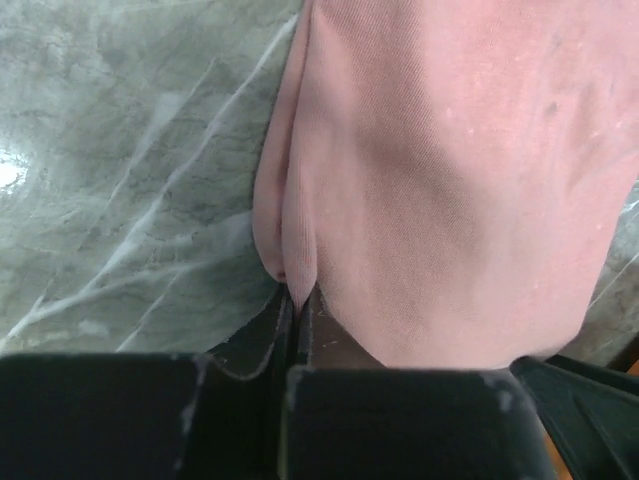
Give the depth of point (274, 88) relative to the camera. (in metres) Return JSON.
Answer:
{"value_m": 0.120}
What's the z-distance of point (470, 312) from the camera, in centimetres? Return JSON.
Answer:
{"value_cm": 19.0}
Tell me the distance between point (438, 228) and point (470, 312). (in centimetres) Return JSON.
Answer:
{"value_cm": 5.5}
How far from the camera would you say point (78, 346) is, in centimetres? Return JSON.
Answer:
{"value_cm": 12.4}
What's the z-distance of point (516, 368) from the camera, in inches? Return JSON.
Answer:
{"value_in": 9.2}
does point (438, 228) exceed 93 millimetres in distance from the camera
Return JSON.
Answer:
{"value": true}
